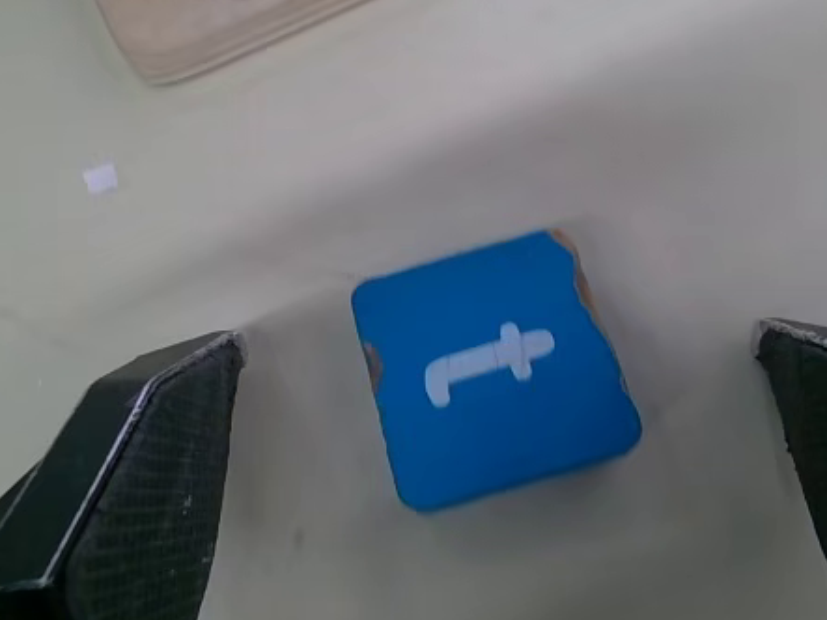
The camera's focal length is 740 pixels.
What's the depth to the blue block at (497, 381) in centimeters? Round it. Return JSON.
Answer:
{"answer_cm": 9}
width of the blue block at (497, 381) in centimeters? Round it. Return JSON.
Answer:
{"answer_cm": 3}
